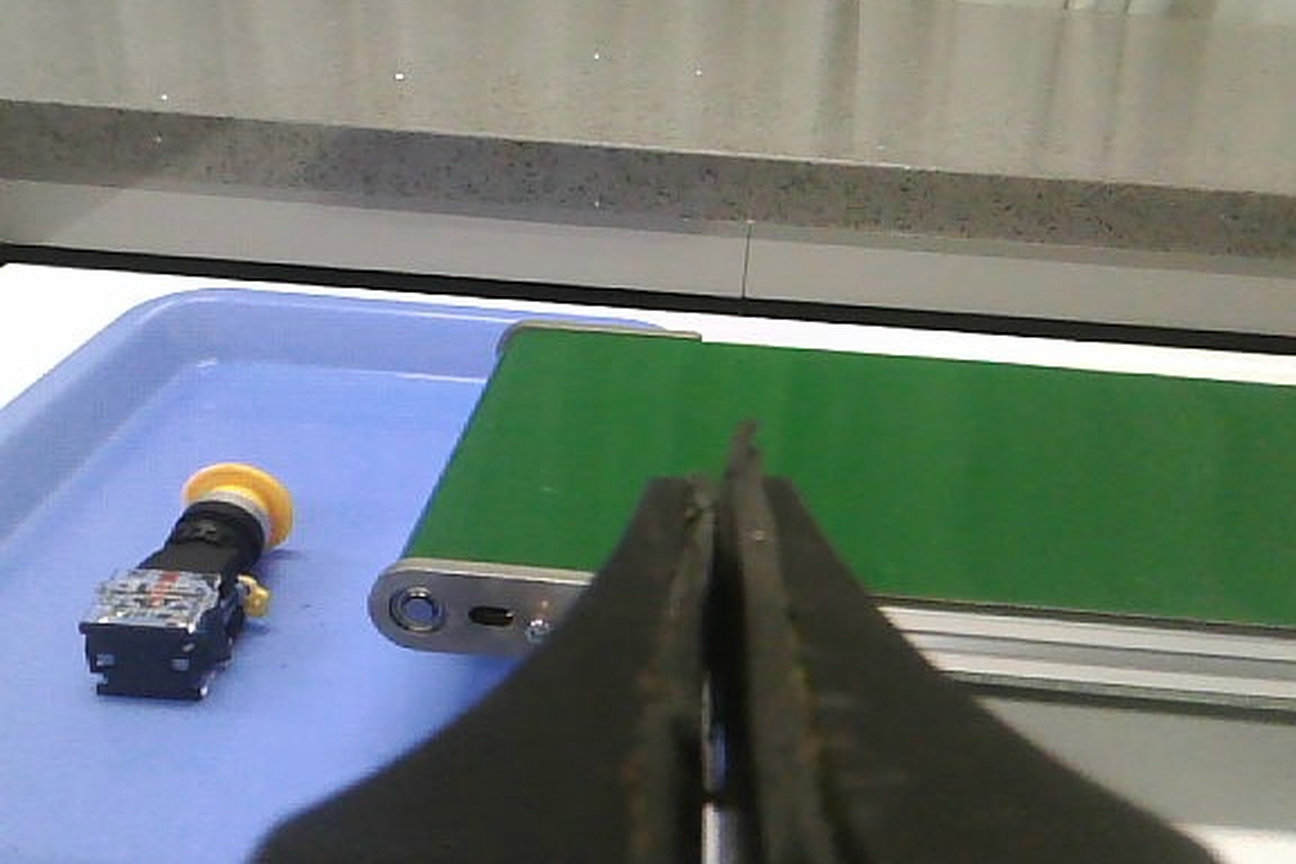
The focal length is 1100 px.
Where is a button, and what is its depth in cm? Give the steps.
Location: (190, 570)
Edge pixels: (115, 693), (269, 474)
Span in the image = sqrt((269 - 115)^2 + (693 - 474)^2) = 268 px
Physical span: about 8.4 cm
Depth = focal length * physical span / span in the image = 1100 * 8.4 / 268 = 34.5 cm
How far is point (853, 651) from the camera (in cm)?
8.1
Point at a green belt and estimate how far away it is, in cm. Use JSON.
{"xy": [1013, 480], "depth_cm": 36.9}
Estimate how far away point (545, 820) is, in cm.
5.9
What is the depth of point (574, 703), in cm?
7.3
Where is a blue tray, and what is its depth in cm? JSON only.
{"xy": [136, 390], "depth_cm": 49.0}
